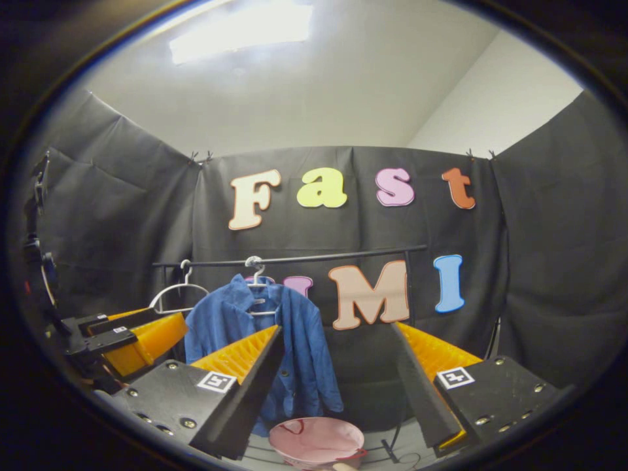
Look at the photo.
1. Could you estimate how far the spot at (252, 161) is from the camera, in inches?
42.1 in.
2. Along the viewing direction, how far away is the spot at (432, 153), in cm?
98.6 cm.
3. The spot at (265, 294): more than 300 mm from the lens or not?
Yes.
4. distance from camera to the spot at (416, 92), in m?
1.562 m.
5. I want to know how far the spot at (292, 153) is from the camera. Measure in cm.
106.0 cm.
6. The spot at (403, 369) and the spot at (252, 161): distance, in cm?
119.5 cm.
